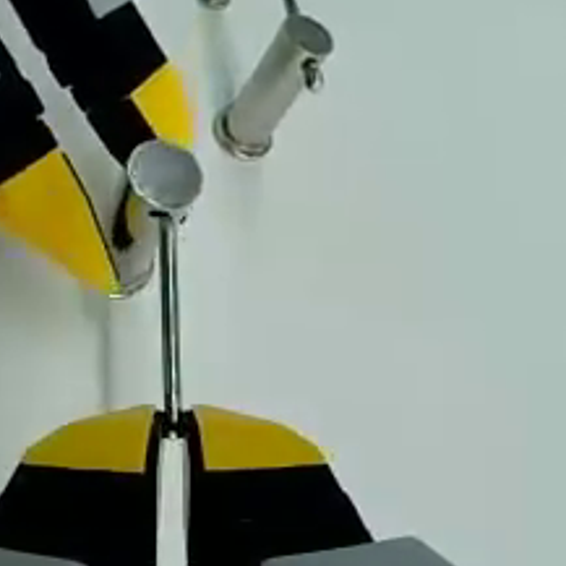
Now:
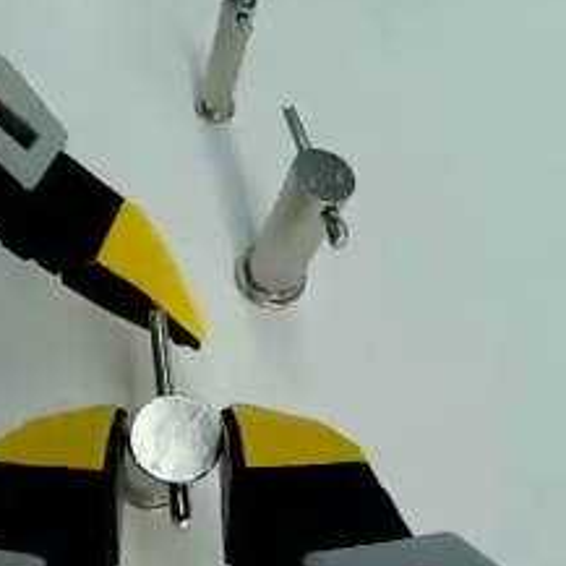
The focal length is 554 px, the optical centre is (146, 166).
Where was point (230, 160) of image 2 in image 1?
[220, 41]
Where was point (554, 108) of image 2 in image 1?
[508, 76]
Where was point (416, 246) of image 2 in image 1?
[369, 144]
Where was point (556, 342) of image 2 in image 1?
[483, 259]
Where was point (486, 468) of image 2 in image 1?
[413, 344]
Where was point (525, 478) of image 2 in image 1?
[447, 365]
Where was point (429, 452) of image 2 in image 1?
[364, 314]
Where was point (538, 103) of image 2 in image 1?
[495, 68]
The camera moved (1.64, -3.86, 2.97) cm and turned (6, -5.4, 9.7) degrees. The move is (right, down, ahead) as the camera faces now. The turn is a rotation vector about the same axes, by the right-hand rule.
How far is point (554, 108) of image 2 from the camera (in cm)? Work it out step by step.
In image 1: (508, 76)
Lens distortion: too large to triangulate
Estimated depth ≈ 28.5 cm
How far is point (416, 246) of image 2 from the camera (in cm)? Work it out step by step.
In image 1: (369, 144)
Lens distortion: too large to triangulate
Estimated depth ≈ 21.4 cm
